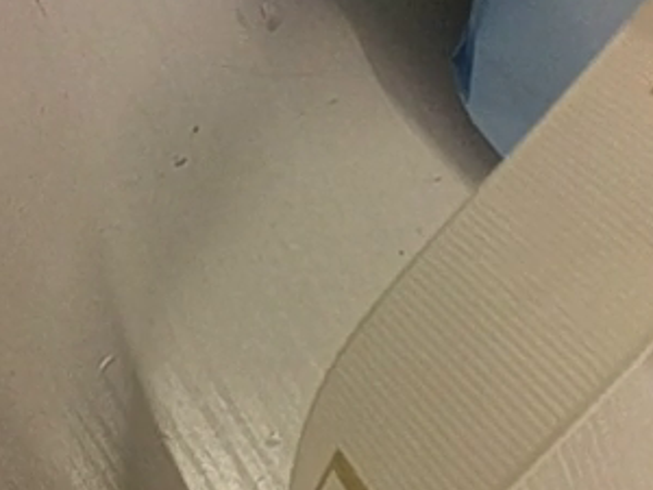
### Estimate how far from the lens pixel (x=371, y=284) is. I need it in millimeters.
126mm

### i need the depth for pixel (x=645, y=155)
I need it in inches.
2.8in

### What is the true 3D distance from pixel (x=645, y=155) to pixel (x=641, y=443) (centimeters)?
10.2cm

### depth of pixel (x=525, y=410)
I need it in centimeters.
7.1cm

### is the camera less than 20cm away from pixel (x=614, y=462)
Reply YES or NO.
YES

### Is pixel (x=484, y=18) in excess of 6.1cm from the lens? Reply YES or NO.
YES

